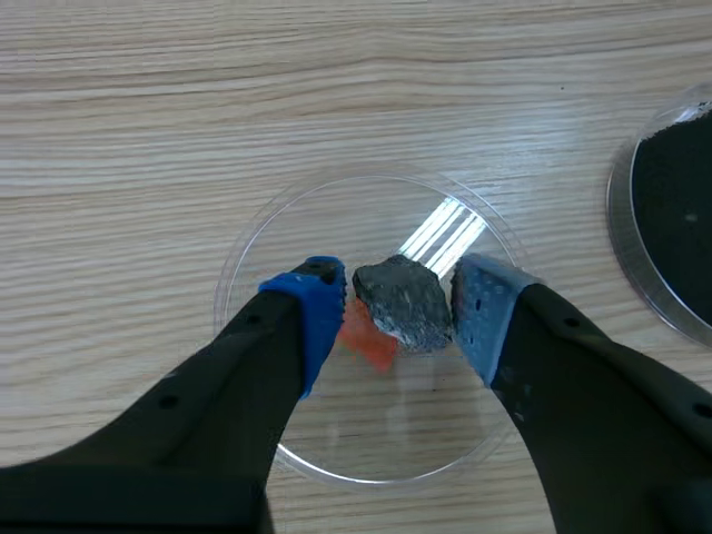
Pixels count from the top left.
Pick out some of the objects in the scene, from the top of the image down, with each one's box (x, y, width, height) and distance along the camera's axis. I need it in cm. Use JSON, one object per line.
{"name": "clear petri dish", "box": [607, 82, 105, 264], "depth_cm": 13.7}
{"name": "clear dish", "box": [607, 82, 105, 264], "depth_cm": 13.6}
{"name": "black powder", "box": [632, 113, 80, 212], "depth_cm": 14.1}
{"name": "clear petri dish", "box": [215, 166, 311, 326], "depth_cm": 12.5}
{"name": "orange rock", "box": [338, 298, 59, 75], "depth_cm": 13.0}

